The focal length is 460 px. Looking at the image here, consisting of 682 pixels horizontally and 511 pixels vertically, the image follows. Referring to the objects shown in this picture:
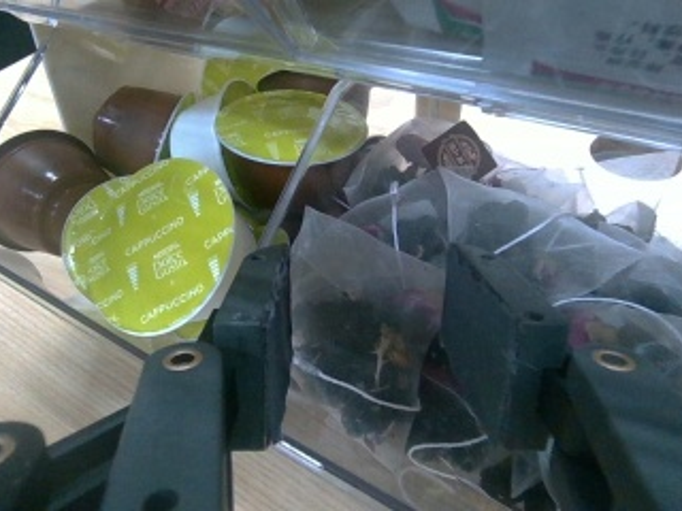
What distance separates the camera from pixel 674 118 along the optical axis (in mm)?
84

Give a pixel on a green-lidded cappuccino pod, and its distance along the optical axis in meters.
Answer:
(148,243), 0.134 meters

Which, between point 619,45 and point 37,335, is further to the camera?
point 37,335

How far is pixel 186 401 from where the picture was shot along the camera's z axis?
0.060 meters

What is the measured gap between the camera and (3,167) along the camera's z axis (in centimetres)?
16.9

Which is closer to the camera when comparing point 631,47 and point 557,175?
point 631,47

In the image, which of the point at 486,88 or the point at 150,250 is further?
the point at 150,250

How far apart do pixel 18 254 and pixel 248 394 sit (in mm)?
138

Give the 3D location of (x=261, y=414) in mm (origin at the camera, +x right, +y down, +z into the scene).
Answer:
(-13, 25, 73)

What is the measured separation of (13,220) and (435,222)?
153mm

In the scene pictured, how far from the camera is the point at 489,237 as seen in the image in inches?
5.48

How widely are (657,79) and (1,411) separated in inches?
10.15

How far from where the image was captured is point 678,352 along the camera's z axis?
0.370 ft

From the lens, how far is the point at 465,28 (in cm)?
9.0

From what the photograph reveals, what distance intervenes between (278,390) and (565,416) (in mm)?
45

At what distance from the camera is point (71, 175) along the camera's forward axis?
0.570ft

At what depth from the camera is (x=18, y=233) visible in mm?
170

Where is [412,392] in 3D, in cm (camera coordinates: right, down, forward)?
(2.0, 3.8, 13.0)

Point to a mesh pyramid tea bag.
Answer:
(363, 320)
